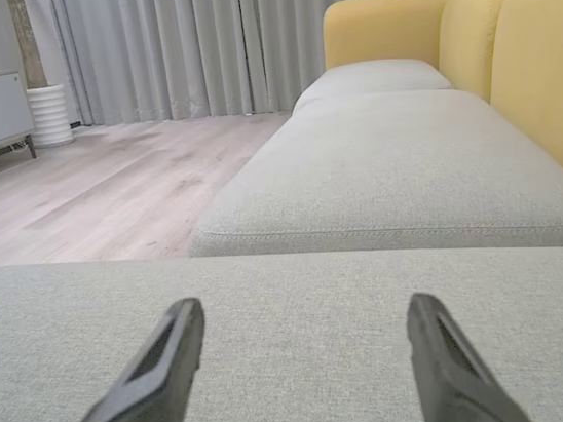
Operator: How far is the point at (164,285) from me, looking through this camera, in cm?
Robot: Close to 42.7cm.
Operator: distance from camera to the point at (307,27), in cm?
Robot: Its depth is about 358.8cm.
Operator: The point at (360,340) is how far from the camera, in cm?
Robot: It's about 30.9cm away.
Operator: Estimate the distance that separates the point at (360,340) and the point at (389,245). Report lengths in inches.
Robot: Approximately 12.9in.
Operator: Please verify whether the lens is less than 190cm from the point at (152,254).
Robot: Yes.
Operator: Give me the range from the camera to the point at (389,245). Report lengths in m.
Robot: Maybe 0.623m.
